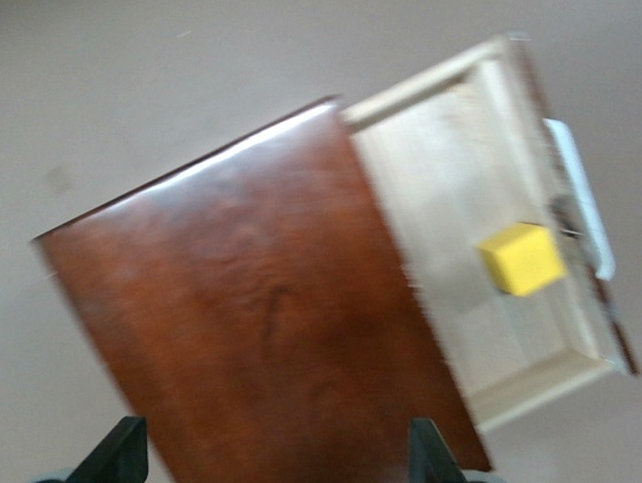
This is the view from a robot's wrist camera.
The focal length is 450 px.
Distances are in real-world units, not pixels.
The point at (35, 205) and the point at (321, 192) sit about 0.400 m from each other.
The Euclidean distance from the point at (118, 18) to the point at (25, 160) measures 0.200 m.
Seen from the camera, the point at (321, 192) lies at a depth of 0.339 m.
